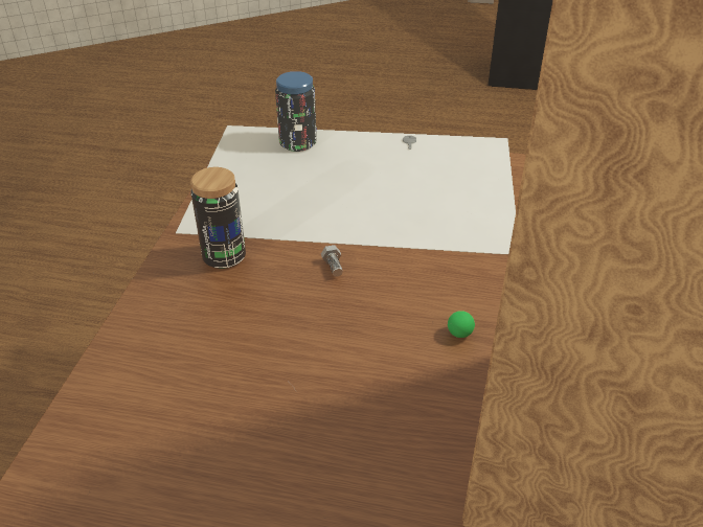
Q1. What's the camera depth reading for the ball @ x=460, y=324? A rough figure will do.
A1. approx. 933 mm

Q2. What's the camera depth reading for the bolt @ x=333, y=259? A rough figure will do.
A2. approx. 1048 mm

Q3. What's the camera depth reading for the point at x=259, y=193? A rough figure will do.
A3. approx. 1212 mm

